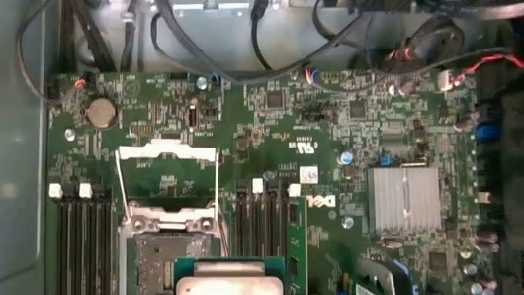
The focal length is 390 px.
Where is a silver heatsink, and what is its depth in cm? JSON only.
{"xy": [403, 193], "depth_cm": 26.1}
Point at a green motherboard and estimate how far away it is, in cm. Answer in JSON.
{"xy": [315, 162], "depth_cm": 27.4}
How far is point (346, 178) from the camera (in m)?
0.273
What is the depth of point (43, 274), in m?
0.272
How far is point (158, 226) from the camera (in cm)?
26.9
